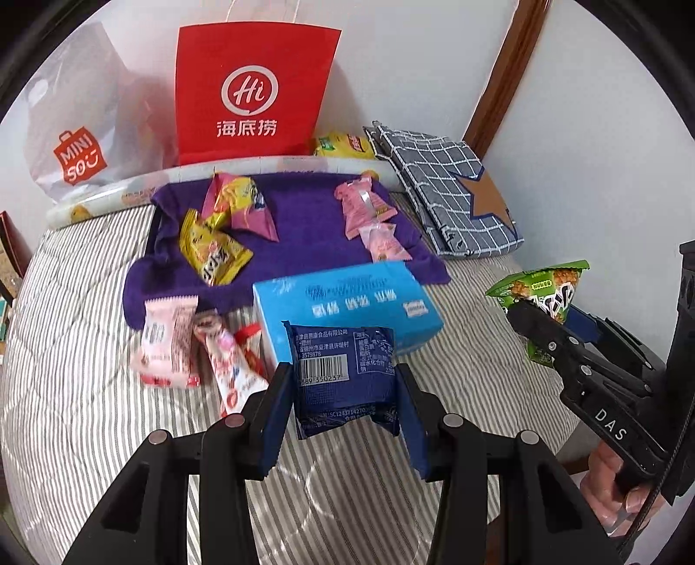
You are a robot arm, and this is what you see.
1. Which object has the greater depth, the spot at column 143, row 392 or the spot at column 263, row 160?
the spot at column 263, row 160
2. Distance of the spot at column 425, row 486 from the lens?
19.4 centimetres
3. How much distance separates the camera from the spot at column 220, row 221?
27.5 centimetres
